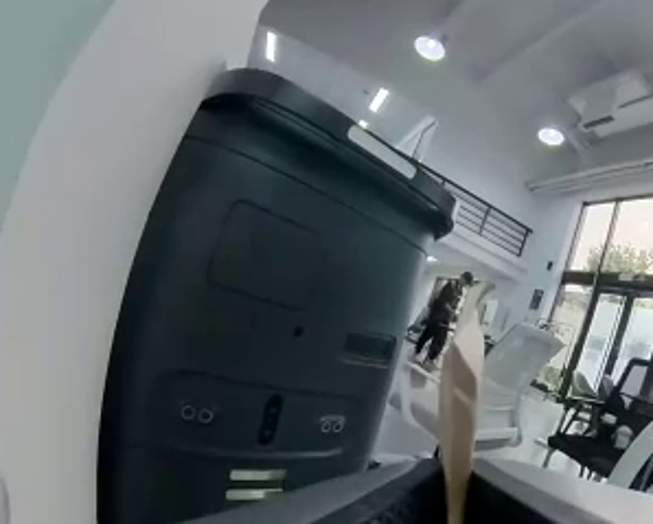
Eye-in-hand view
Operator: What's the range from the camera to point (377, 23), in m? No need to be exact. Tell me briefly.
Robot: 4.9m or so.
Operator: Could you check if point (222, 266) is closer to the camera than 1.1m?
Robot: Yep.
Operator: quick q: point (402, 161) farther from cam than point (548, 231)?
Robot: Nope.
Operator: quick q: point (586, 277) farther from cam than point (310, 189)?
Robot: Yep.
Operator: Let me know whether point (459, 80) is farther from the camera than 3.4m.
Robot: Yep.
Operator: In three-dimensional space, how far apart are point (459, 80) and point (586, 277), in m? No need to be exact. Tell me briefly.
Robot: About 4.3m, straight-line.
